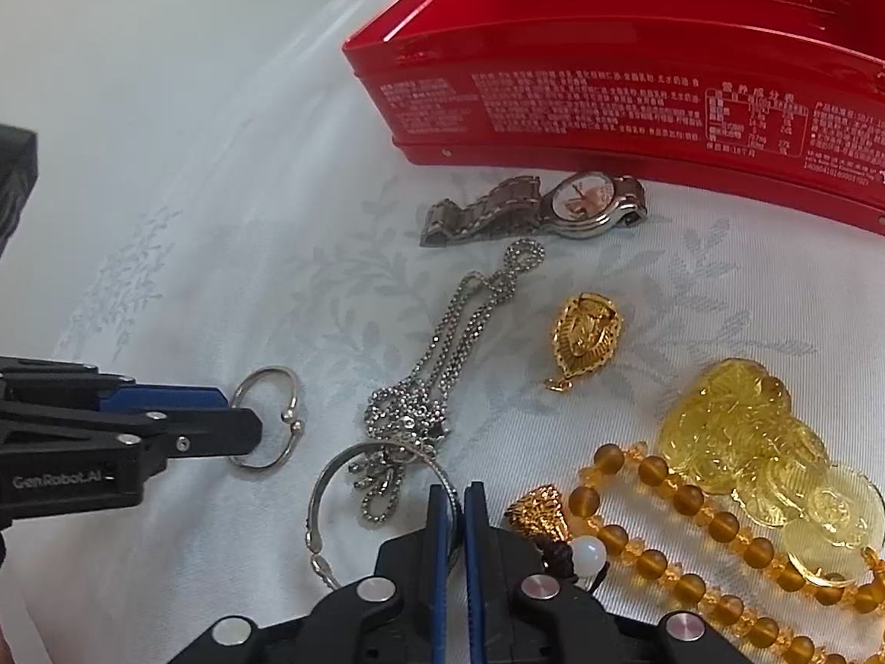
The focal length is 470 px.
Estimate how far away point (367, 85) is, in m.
0.166
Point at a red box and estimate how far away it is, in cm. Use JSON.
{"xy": [726, 53], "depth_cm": 9.2}
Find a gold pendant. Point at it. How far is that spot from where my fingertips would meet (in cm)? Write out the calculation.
Where the fingertips would meet: pixel (457, 505), depth ≈ 12.9 cm
Gold pendant: pixel (587, 331), depth ≈ 13.1 cm
Forward = object depth - fingertip depth = 13.1 - 12.9 = 0.2 cm
Right of the fingertips ≈ 3.8 cm
Down from the fingertips ≈ -5.0 cm
Total distance = √(forward² + right² + down²) = √(0.2² + 3.8² + (-5.0)²) = 6.3 cm
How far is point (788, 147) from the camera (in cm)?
10.7
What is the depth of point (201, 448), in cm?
14.8
